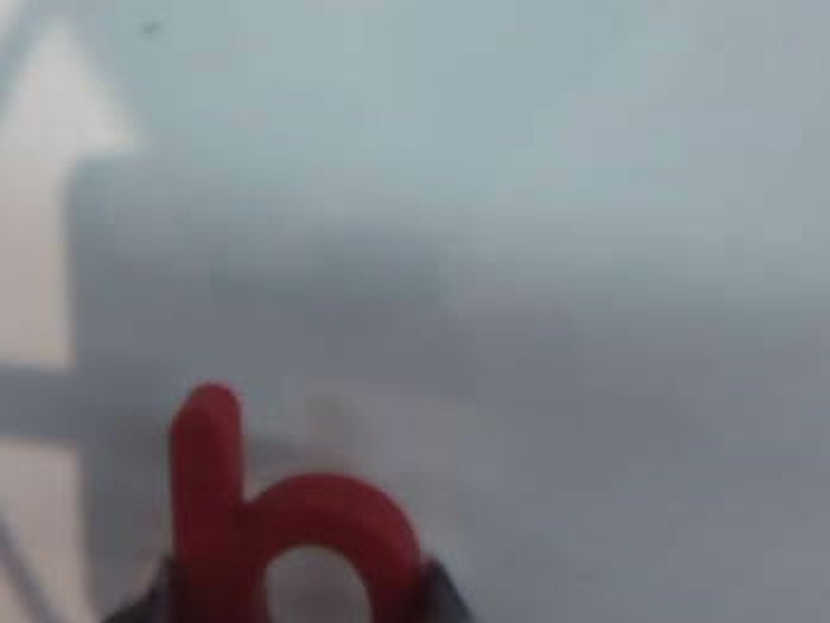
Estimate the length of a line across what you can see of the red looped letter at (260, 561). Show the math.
Real size: about 2.2 cm
Edge pixels: (174, 564), (419, 556)
Size in pixels = sqrt((419 - 174)^2 + (564 - 556)^2) = 245 px
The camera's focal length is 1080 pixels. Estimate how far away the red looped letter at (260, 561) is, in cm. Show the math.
Distance = focal length * real size / size in pixels = 1080 * 2.2 / 245 = 9.7 cm
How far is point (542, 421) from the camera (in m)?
0.116
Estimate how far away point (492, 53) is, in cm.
10.6
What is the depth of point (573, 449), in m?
0.117
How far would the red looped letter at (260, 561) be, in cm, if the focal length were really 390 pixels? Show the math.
Distance = focal length * real size / size in pixels = 390 * 2.2 / 245 = 3.5 cm
